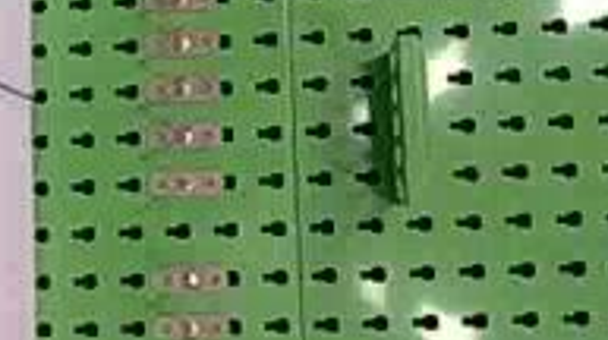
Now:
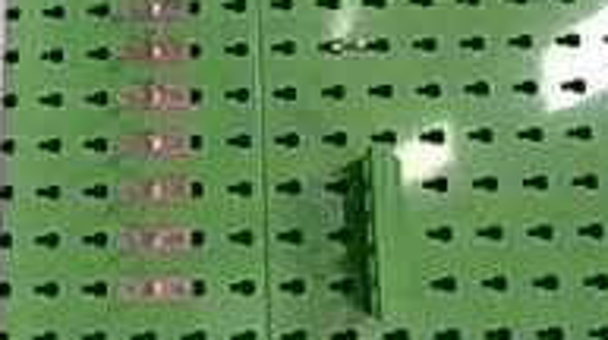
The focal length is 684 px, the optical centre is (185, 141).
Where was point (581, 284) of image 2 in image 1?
[600, 171]
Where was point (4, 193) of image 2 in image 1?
[38, 96]
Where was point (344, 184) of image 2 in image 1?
[370, 79]
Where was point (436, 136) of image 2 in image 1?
[460, 31]
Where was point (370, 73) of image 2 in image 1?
out of view
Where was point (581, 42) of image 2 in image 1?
out of view
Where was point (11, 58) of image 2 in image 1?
out of view
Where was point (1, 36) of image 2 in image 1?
out of view
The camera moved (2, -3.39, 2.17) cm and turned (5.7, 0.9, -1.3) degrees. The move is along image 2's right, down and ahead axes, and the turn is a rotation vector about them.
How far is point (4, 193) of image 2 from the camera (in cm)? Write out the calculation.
In image 1: (38, 96)
Lens distortion: small
Corrected for the turn = (38, 96) rotated by (-5.7, -0.9, 1.3) degrees = (27, 161)
Shift in y = 161 - 193 = -32 px
Pixels from centre = 161 - 141 = 20 px
Depth = (focal length * move down - pixels from centre * move ahead) / shift = (684 * (-3.39) - 20 * 2.17) / (-32) = (-2318.76 - 43.4) / (-32) = -2362.16 / (-32) = 73.8 cm
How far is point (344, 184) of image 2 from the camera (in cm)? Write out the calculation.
In image 1: (370, 79)
Lens distortion: small
Corrected for the turn = (370, 79) rotated by (-5.7, -0.9, 1.3) degrees = (358, 151)
Shift in y = 151 - 184 = -33 px
Pixels from centre = 151 - 141 = 10 px
Depth = (focal length * move down - pixels from centre * move ahead) / shift = (684 * (-3.39) - 10 * 2.17) / (-33) = (-2318.76 - 21.7) / (-33) = -2340.46 / (-33) = 70.9 cm
